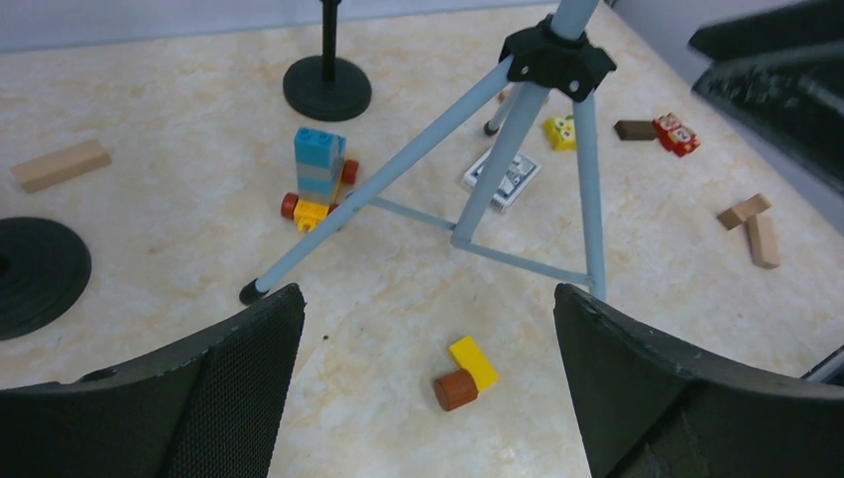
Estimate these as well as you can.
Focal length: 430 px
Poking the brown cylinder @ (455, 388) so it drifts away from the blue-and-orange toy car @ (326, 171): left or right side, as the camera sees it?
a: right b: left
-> b
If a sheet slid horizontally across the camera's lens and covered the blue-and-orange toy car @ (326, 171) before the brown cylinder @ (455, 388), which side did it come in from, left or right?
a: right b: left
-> b
